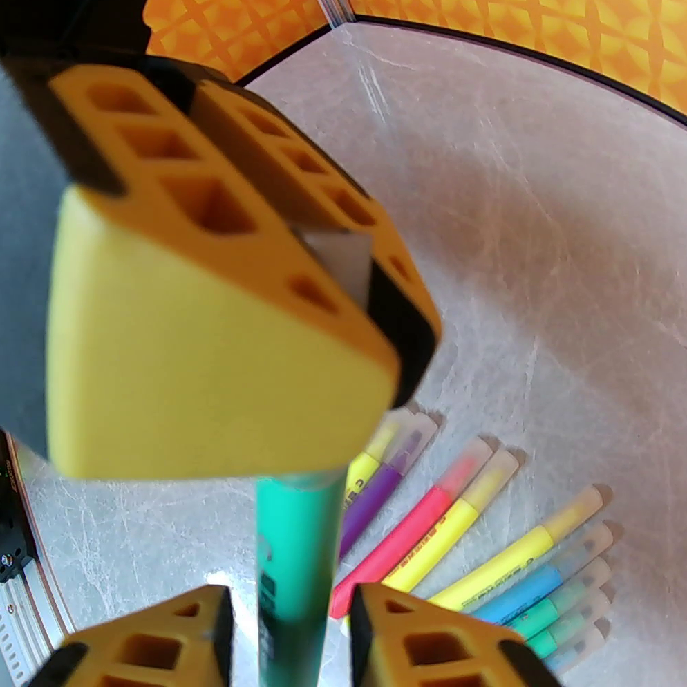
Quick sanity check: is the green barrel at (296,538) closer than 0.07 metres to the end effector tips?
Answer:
Yes
